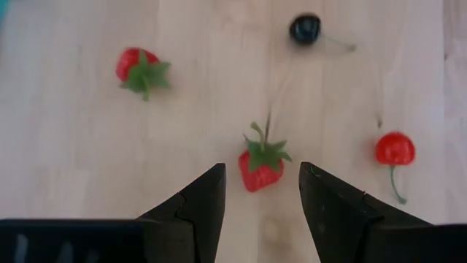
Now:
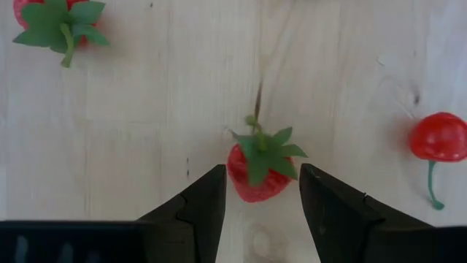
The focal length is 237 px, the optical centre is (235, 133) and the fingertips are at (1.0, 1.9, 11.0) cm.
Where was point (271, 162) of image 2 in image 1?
[267, 161]
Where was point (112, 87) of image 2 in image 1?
[168, 115]
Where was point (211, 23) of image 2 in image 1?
[235, 71]
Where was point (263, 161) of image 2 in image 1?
[262, 159]
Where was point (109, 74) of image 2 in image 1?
[167, 106]
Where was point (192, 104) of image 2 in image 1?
[222, 127]
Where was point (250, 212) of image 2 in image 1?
[262, 205]
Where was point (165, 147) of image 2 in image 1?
[200, 157]
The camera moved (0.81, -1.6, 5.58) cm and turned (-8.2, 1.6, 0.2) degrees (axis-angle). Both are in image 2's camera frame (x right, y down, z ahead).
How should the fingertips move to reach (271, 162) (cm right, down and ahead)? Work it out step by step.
Match in image 1: (267, 161)
Lens distortion: small
Corrected for the turn = (267, 161) rotated by (8.2, -1.6, -0.2) degrees = (260, 127)
Disparity in y = 127 − 162 = -35 px
Pixels from centre = 127 − 133 = -6 px
Depth = (focal length × move down − pixels from centre × move ahead) / disparity = (237 × (-1.6) − (-6) × 5.58) / (-35) = (-379.2 − (-33.48)) / (-35) = -345.72 / (-35) = 9.9 cm
Right of the camera = (x − centre x) × depth / focal length = (271 − 235) × 9.9 / 237 = 1.5 cm
Down from the camera = (y − centre y) × depth / focal length = (162 − 133) × 9.9 / 237 = 1.2 cm
Offset = (right, down, depth) − fingertips = (1.5, 1.2, 9.9) − (1.0, 1.9, 11.0) = (0.5, -0.7, -1.1) cm
Between the fingers? maybe
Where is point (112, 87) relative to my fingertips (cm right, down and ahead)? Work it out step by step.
Match in image 1: (168, 115)
Lens distortion: small
Corrected for the turn = (168, 115) rotated by (8.2, -1.6, -0.2) degrees = (159, 80)
Disparity in x = 159 − 112 = 47 px
Pixels from centre = 159 − 235 = -76 px
Depth = (focal length × move right − pixels from centre × move ahead) / disparity = (237 × 0.81 − (-76) × 5.58) / 47 = (191.97 − (-424.08)) / 47 = 616.05 / 47 = 13.1 cm
Right of the camera = (x − centre x) × depth / focal length = (112 − 235) × 13.1 / 237 = -6.8 cm
Down from the camera = (y − centre y) × depth / focal length = (87 − 133) × 13.1 / 237 = -2.5 cm
Offset = (right, down, depth) − fingertips = (-6.8, -2.5, 13.1) − (1.0, 1.9, 11.0) = (-7.8, -4.4, 2.1) cm
Between the fingers? no
